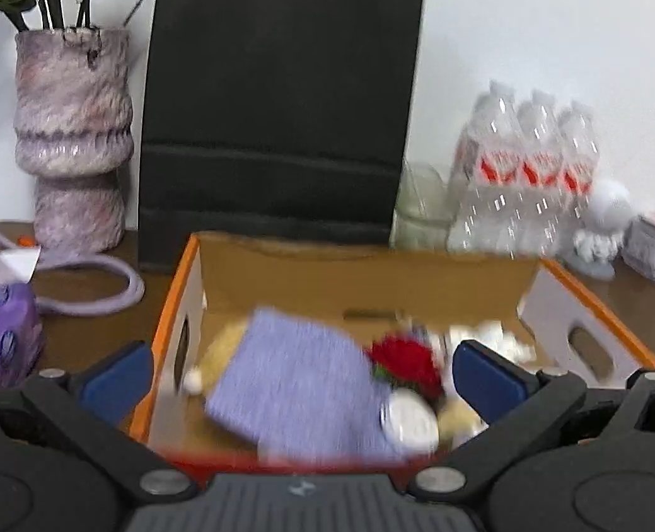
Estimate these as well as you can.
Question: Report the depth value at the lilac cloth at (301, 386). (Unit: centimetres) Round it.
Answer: Roughly 24cm.

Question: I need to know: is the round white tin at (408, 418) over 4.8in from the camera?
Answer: Yes.

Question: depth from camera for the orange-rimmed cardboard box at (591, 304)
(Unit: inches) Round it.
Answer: Roughly 14in.

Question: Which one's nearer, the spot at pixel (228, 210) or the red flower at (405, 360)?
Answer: The red flower at (405, 360).

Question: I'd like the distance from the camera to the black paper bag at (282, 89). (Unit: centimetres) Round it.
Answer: Roughly 42cm.

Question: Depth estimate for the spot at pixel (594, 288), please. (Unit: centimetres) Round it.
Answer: Roughly 56cm.

